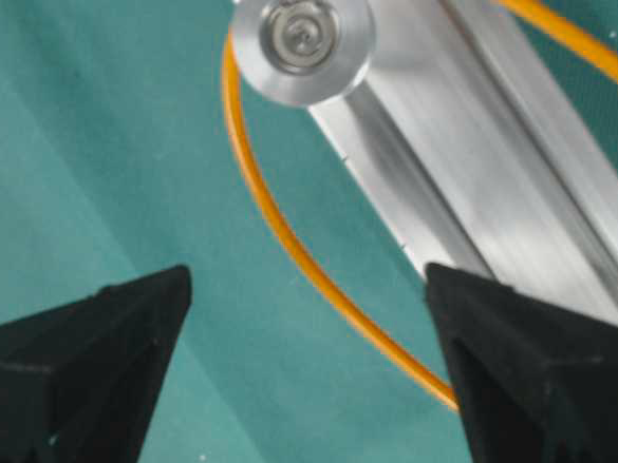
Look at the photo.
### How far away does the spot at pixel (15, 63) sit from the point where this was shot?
242 millimetres

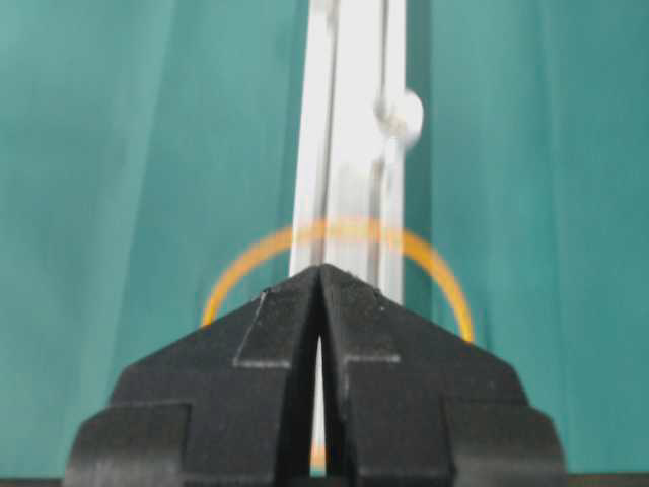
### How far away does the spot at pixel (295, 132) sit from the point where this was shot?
396 millimetres

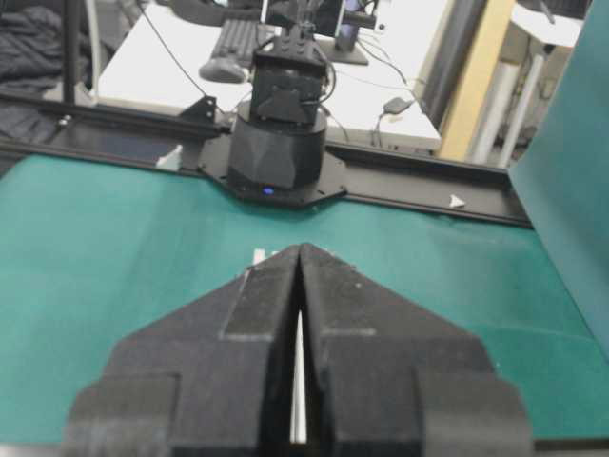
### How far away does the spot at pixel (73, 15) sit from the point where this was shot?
870 millimetres

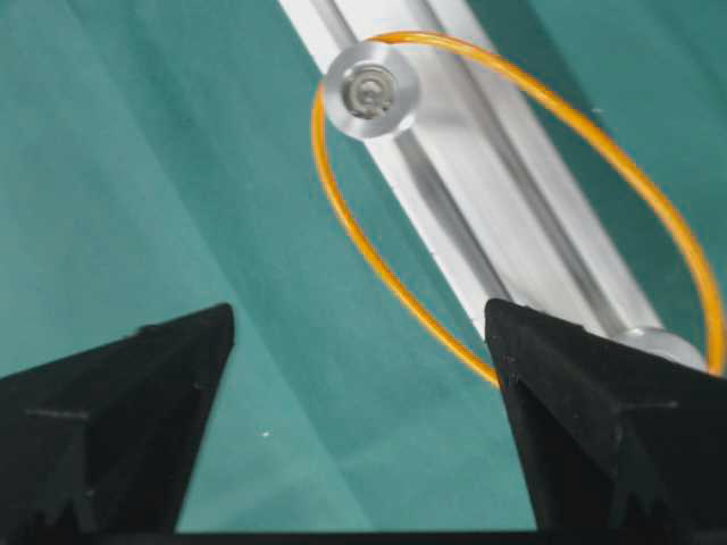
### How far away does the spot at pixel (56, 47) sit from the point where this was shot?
337 millimetres

